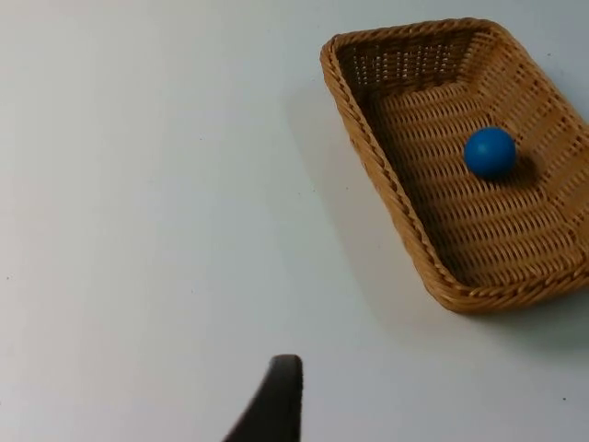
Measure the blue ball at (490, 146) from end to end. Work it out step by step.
True span ≈ 4.4 cm
Edges: (490, 127), (490, 178)
Apparent span = 178 − 127 = 51 px
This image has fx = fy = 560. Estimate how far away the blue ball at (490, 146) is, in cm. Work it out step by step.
Depth = focal length × true span ÷ apparent span = 560 × 4.4 ÷ 51 = 48.3 cm
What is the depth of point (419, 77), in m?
0.58
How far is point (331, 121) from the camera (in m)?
0.56
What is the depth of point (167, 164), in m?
0.51
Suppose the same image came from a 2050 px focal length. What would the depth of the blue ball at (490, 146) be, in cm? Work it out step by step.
Depth = focal length × true span ÷ apparent span = 2050 × 4.4 ÷ 51 = 176.9 cm
